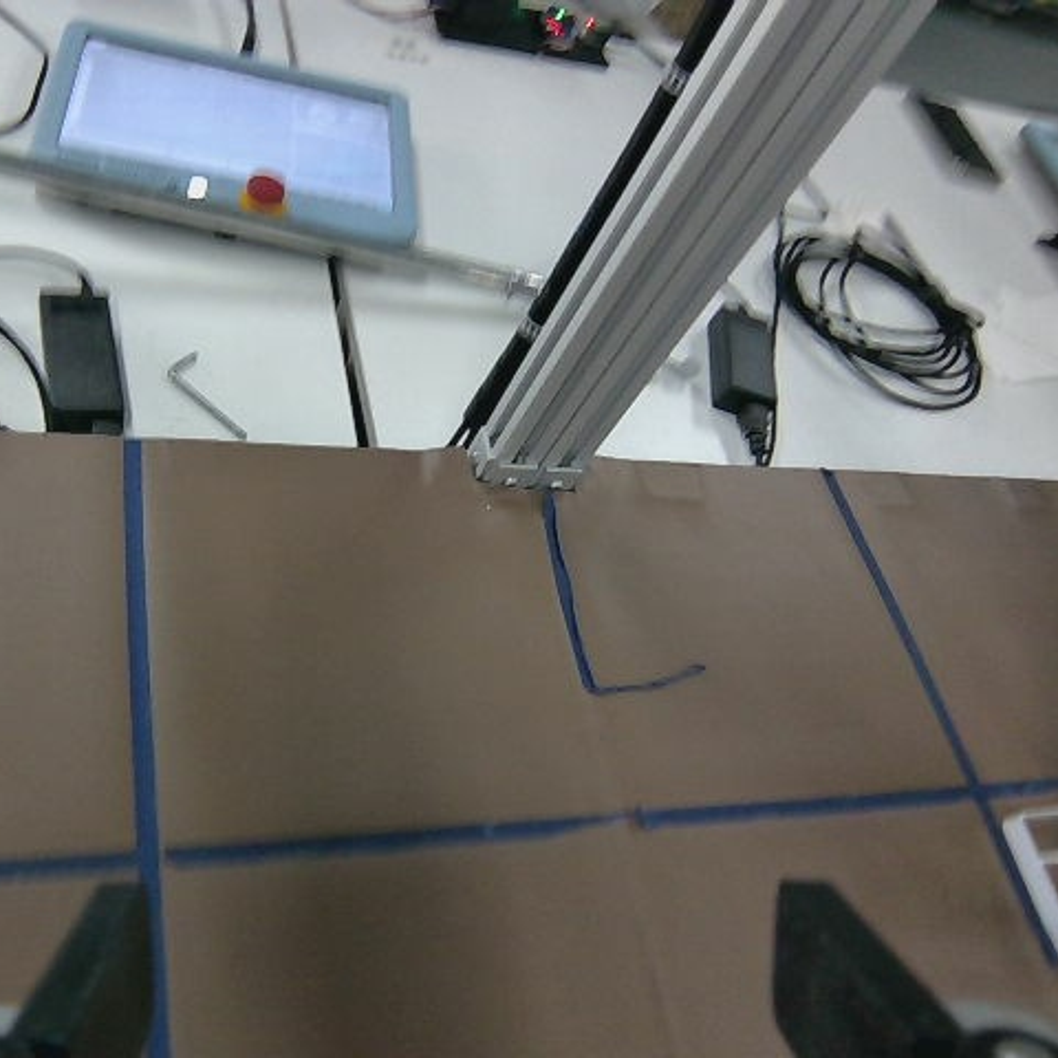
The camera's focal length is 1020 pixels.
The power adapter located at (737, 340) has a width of 2.0 in.
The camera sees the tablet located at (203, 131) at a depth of 31.8 in.
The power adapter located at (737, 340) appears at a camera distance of 33.8 in.
